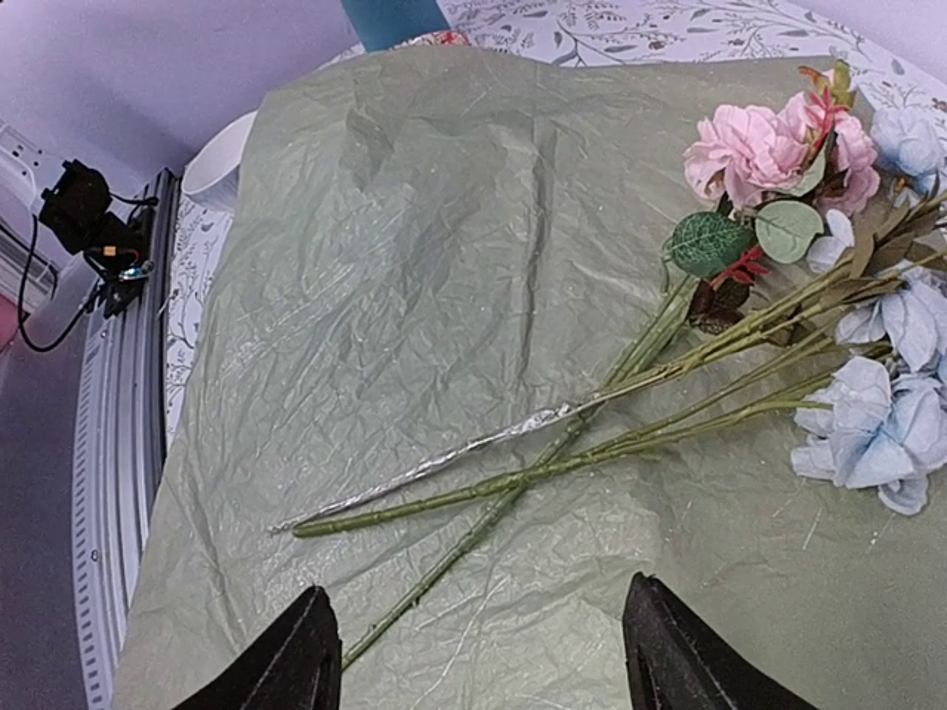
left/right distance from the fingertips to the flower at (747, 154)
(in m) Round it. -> Best guess: 0.13 metres to the right.
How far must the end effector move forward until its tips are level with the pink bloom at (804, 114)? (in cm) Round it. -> 18 centimetres forward.
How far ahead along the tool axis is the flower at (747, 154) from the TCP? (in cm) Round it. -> Around 17 centimetres forward.
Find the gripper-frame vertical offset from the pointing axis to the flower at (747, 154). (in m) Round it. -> Move 0.09 metres up.
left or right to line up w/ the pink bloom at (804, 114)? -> Right, I think.
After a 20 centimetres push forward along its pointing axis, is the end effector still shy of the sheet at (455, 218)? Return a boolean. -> True
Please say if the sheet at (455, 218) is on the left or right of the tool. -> The answer is left.
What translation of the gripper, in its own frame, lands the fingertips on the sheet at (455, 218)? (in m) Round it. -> The gripper should go 0.01 metres to the left, 0.03 metres up and 0.26 metres forward.
